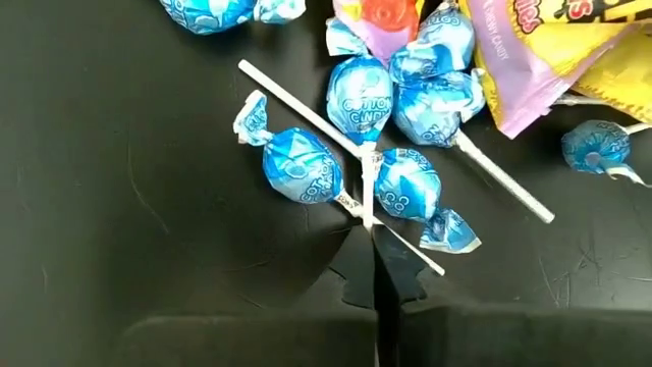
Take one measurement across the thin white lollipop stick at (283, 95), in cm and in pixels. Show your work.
Physical size: about 4.7 cm
Endpoints: (239, 62), (359, 152)
Size in pixels = sqrt((359 - 239)^2 + (152 - 62)^2) = 150 px
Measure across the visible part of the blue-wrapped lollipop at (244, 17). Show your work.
Physical size: about 3.5 cm
Endpoints: (171, 17), (297, 17)
Size in pixels = 297 - 171 = 126 px
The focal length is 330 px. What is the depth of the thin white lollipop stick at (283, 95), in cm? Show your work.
Distance from the camera = focal length * physical size / size in pixels = 330 * 4.7 / 150 = 10.3 cm
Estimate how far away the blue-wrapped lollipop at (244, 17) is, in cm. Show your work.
Distance from the camera = focal length * physical size / size in pixels = 330 * 3.5 / 126 = 9.2 cm
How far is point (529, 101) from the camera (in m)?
0.103
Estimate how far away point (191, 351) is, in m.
0.034
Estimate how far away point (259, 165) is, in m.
0.107
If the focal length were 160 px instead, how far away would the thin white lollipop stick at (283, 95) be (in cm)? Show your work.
Distance from the camera = focal length * physical size / size in pixels = 160 * 4.7 / 150 = 5.0 cm
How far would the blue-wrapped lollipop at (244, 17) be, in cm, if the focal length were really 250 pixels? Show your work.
Distance from the camera = focal length * physical size / size in pixels = 250 * 3.5 / 126 = 6.9 cm
